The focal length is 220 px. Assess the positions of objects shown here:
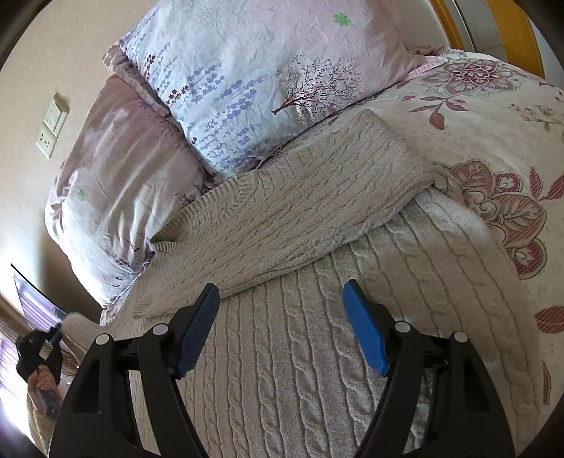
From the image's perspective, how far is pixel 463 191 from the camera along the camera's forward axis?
10.6 cm

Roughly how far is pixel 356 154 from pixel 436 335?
0.15 m

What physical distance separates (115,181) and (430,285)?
0.42m

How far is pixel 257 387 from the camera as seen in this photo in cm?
11.4

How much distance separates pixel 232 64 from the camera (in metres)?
0.22

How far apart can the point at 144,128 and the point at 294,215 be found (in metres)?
0.30

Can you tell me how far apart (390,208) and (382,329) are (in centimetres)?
8.0

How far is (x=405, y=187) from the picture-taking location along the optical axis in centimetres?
11.9

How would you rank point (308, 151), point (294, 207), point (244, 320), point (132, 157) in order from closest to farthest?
point (244, 320)
point (294, 207)
point (308, 151)
point (132, 157)

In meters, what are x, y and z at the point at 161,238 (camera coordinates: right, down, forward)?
(-0.201, 0.015, 0.327)

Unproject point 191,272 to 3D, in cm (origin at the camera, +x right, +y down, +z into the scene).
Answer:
(-10.6, 5.0, 23.9)

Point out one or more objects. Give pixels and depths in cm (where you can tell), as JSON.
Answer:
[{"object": "pillows", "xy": [246, 69], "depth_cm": 22.8}, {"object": "floral bedspread", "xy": [493, 116]}, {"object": "beige cable-knit sweater", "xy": [289, 316]}]

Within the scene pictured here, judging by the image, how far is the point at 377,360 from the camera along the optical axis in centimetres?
6.2

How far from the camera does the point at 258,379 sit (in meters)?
0.12

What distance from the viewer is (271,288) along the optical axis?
0.529ft

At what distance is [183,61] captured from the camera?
222 millimetres

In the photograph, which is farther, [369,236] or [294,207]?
[294,207]

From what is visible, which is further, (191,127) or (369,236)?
(191,127)
